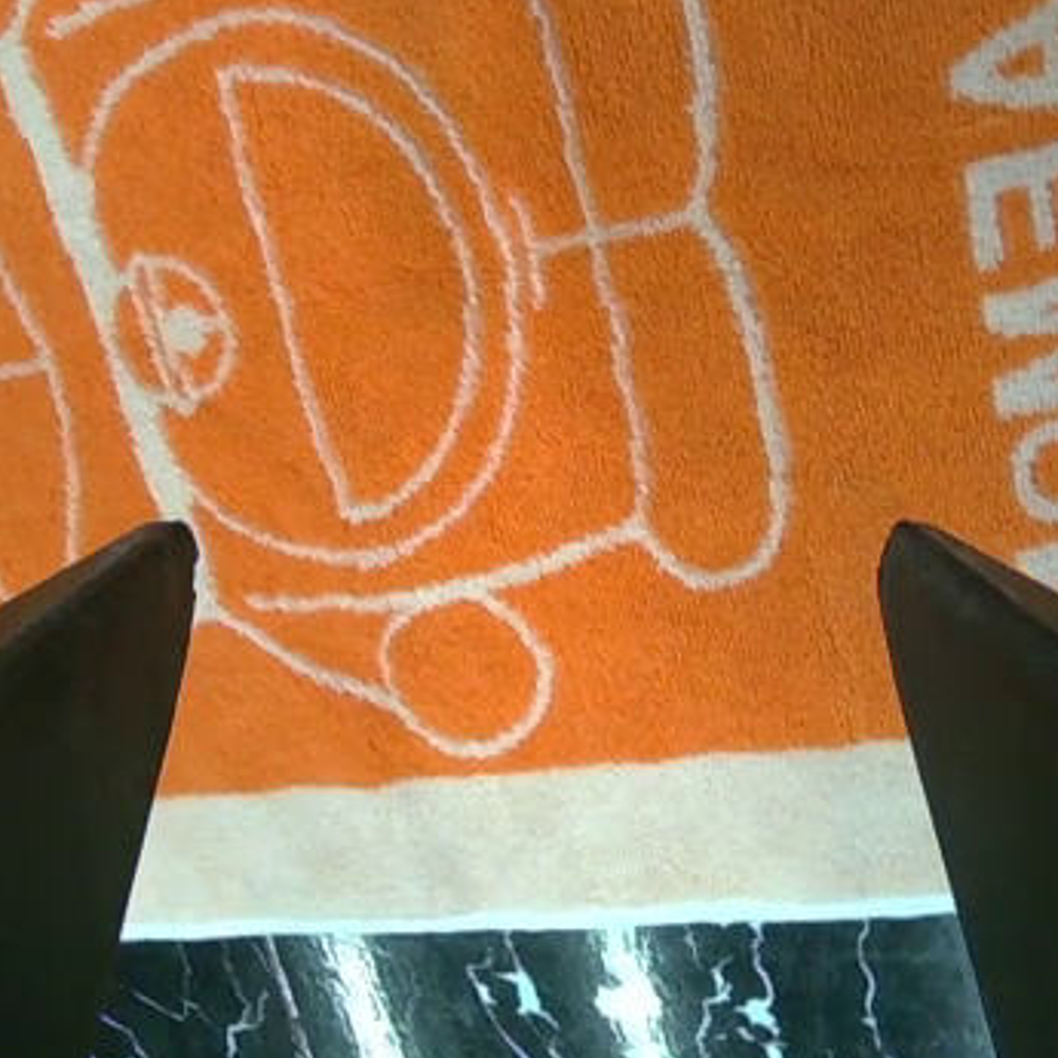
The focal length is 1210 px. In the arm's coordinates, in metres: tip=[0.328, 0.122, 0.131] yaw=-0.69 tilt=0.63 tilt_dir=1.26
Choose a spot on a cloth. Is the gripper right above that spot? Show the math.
Cloth: pixel (547, 139)
Where the gripper would land: (687, 334)
Gap right in the picture ≈ -0.030 m
Gap up in the picture ≈ 0.040 m
Picture right, in the arm's axes = (cos(yaw), sin(yaw)) = (cos(-0.69), sin(-0.69)) = (0.771, -0.637)
Picture up, in the arm's axes = (-sin(yaw), cos(yaw)) = (0.637, 0.771)
Move = gap right × picture right + gap up × picture up = -0.030 × (0.771, -0.637) + 0.040 × (0.637, 0.771) = (0.002, 0.050) m
Goal = tip + move = (0.328, 0.122) + (0.002, 0.050) = (0.330, 0.172) m
Length of the move = √(0.002² + 0.050²) = 0.050 m
Lined up (within 0.02 m)? 0.050 ≥ 0.02, so no
